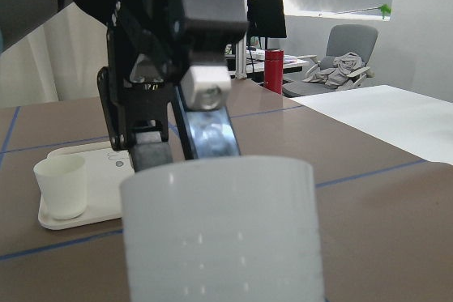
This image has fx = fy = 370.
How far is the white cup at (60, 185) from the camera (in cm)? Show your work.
Actual size ≈ 10.1 cm
Edge pixels: (58, 155), (64, 219)
Size in the image = √((64 - 58)² + (219 - 155)²) = 64 px
Distance from the camera = focal length × actual size / size in the image = 370 × 10.1 / 64 = 58.4 cm
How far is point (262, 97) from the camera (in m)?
1.174
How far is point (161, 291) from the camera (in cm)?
11.3
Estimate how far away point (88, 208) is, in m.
0.610
